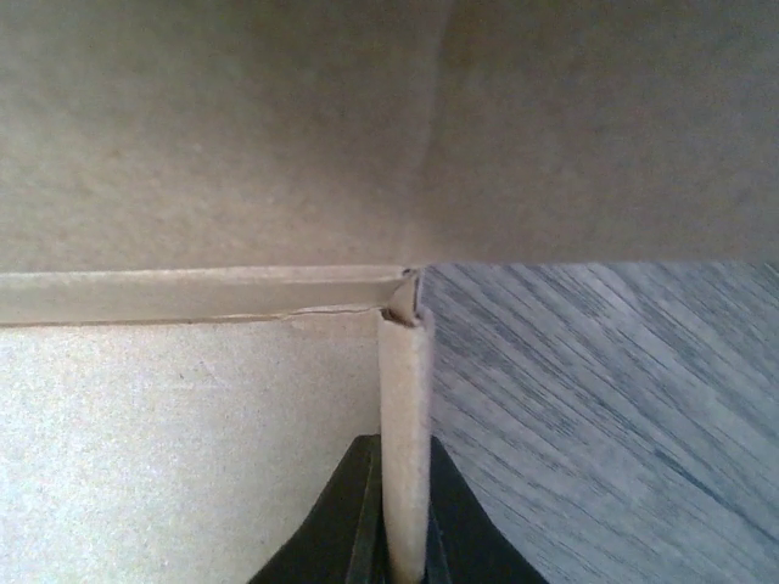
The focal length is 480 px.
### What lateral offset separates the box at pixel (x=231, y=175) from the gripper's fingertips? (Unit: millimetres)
left by 38mm

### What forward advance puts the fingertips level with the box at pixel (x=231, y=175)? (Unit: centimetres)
approx. 3.7cm

